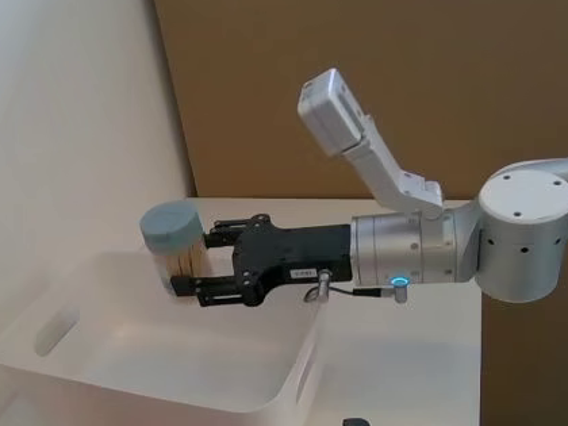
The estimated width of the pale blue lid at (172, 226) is 5.0 centimetres.
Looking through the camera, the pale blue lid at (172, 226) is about 43.9 centimetres away.
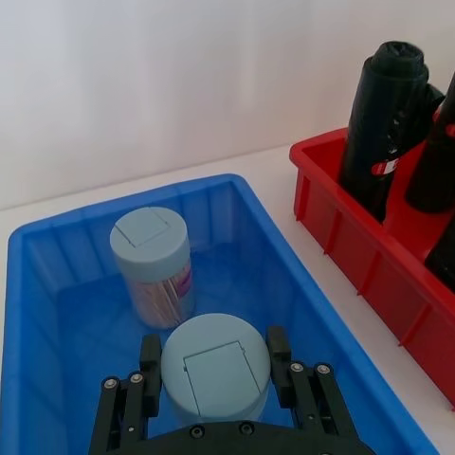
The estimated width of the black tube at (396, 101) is 4.7 centimetres.
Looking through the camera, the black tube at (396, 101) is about 22.3 centimetres away.
